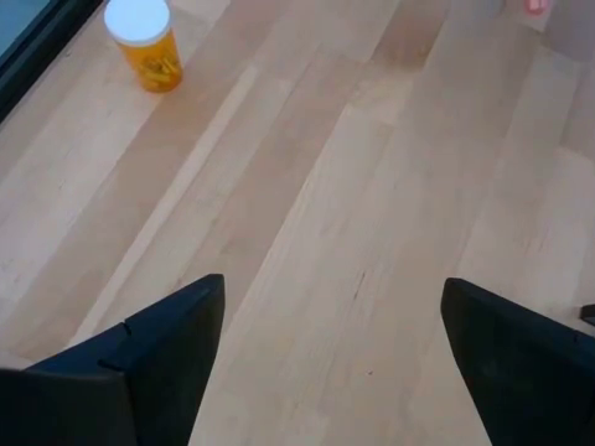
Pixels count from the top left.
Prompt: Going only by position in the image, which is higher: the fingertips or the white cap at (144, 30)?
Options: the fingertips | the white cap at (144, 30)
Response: the white cap at (144, 30)

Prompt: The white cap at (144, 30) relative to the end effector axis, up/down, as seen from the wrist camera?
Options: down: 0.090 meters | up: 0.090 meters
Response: up: 0.090 meters

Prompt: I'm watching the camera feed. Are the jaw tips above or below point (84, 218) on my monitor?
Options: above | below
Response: below

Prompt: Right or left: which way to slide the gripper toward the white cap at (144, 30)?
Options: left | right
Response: left

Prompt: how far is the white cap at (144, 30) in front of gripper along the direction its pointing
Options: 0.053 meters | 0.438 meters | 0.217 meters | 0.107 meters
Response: 0.217 meters

